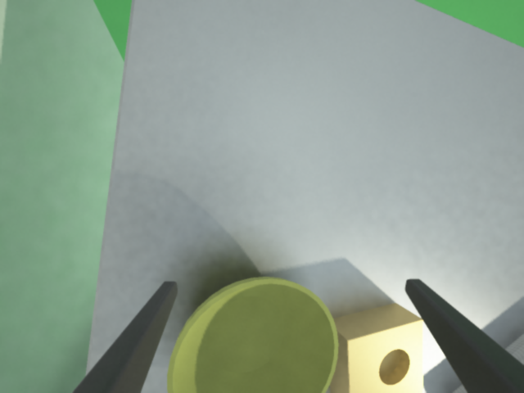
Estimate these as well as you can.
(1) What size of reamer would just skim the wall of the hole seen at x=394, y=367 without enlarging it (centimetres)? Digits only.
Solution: 2.9
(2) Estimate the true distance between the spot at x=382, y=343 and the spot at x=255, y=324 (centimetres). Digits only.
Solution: 9.6
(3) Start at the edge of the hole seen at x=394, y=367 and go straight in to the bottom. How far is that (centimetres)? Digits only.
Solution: 1.0
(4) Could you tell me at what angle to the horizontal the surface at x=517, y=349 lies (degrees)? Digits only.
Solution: 90
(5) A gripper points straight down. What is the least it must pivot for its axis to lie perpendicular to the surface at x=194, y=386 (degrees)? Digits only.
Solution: 55
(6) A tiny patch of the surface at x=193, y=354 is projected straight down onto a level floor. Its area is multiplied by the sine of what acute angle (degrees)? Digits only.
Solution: 45
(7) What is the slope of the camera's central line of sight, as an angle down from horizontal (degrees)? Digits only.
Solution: 72
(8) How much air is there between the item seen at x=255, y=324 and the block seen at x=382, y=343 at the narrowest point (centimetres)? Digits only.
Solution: 1.4
